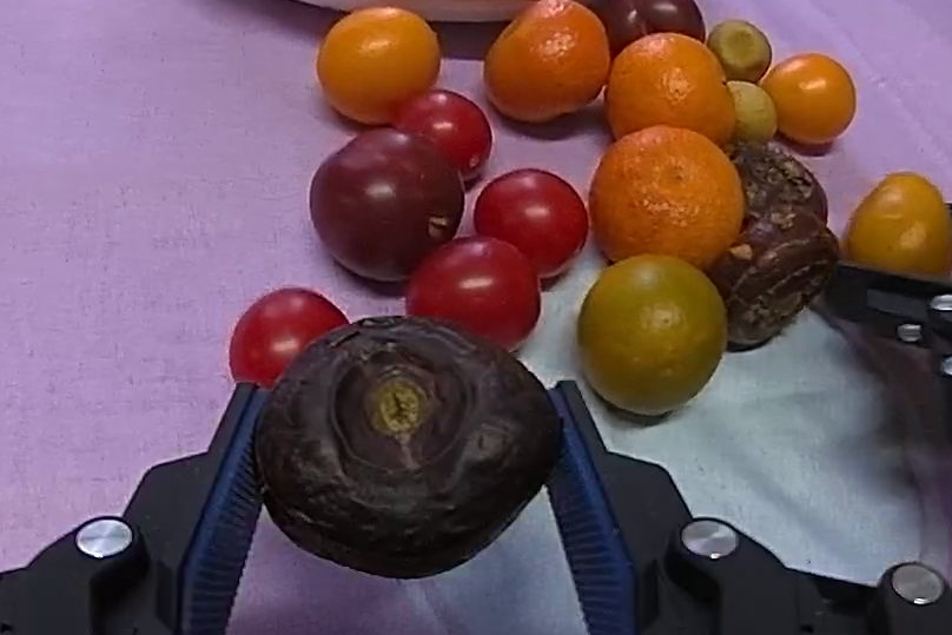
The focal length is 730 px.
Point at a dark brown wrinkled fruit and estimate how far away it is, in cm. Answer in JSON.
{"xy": [404, 438], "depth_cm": 10.1}
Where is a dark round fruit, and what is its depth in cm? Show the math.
Position in the image: (385, 199)
Edge pixels: (329, 249), (441, 153)
Apparent size = sqrt((441 - 329)^2 + (249 - 153)^2) = 148 px
Physical size ≈ 3.8 cm
Distance = focal length * physical size / apparent size = 730 * 3.8 / 148 = 18.7 cm
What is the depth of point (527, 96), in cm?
22.1
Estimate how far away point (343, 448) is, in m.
0.10
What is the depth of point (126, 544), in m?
0.07
